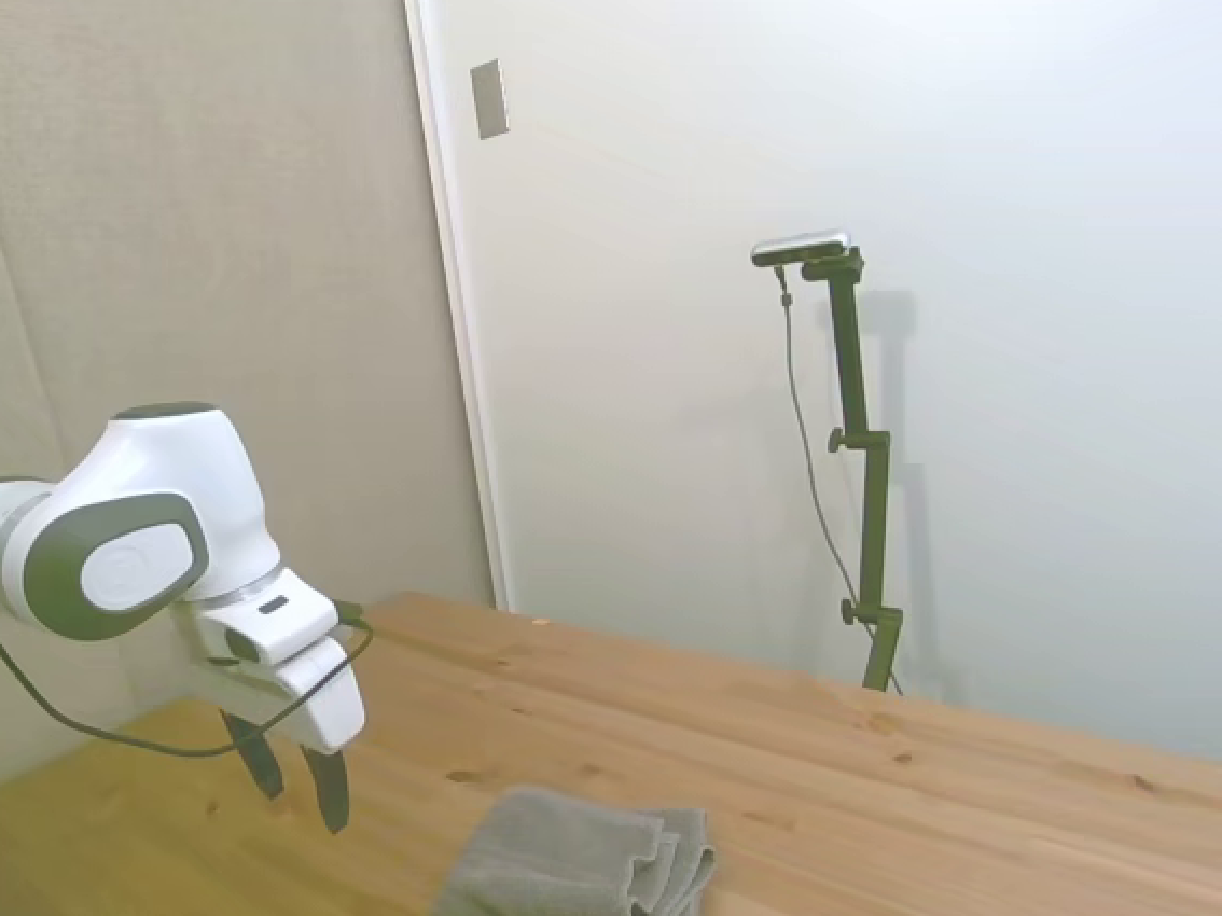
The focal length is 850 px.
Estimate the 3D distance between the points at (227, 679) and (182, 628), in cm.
7.1
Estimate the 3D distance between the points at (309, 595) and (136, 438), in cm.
15.9
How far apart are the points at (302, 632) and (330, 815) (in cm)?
17.4
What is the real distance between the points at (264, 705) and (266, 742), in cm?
9.7
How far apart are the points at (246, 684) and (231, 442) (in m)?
0.188
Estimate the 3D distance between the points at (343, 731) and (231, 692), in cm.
12.0
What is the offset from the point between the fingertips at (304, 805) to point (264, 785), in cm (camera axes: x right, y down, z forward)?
-3.9, -1.1, 1.4
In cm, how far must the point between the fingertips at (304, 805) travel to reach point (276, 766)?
4.6
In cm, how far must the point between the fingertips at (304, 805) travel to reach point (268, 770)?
4.6
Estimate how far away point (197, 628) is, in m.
0.603
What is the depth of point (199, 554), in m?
0.557
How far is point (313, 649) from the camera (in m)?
0.600
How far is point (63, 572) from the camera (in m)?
0.499
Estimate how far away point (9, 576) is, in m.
0.516
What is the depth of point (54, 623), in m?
0.510
